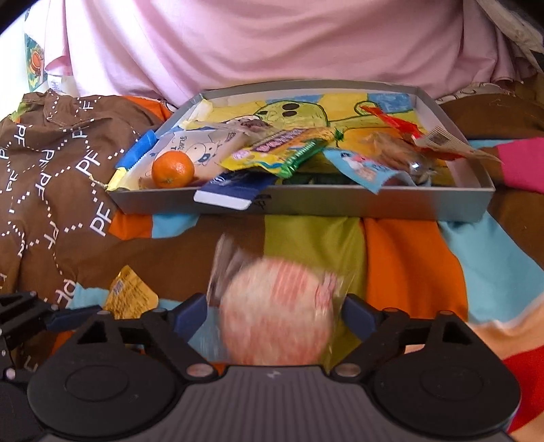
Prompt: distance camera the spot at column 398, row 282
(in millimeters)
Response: 154 mm

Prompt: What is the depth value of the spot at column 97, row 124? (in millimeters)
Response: 238 mm

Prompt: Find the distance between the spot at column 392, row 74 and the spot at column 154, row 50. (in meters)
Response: 0.398 m

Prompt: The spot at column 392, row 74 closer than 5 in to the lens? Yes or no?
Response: no

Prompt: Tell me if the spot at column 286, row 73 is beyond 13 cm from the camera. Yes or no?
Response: yes

